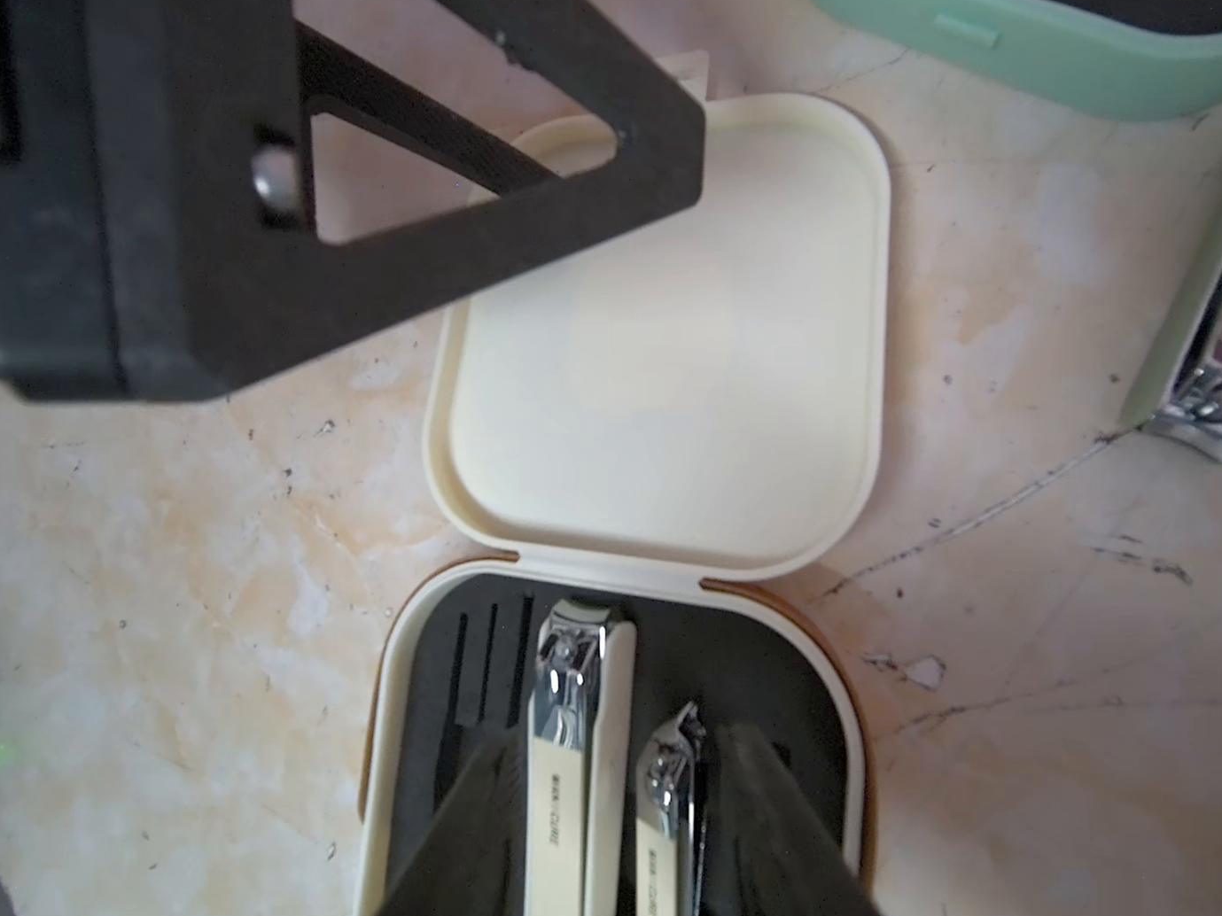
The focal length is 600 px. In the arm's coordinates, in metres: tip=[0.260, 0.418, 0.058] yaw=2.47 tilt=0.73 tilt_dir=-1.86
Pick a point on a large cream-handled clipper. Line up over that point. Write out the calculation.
Large cream-handled clipper: pixel (587, 644)
Spot straight below the gripper: (654, 741)
Offset right in the image ≈ -0.013 m
Offset up in the image ≈ 0.018 m
Image right, in the arm's axes = (cos(yaw), sin(yaw)) = (cos(2.47), sin(2.47)) = (-0.783, 0.622)
Image up, in the arm's axes = (-sin(yaw), cos(yaw)) = (-0.622, -0.783)
Move = offset right * image right + offset up * image up = -0.013 * (-0.783, 0.622) + 0.018 * (-0.622, -0.783) = (-0.001, -0.022) m
Goal = tip + move = (0.260, 0.418) + (-0.001, -0.022) = (0.259, 0.396) m
Distance to move = sqrt((-0.001)^2 + (-0.022)^2) = 0.022 m
Already lined up (within 0.02 m)? 0.022 >= 0.02, so no
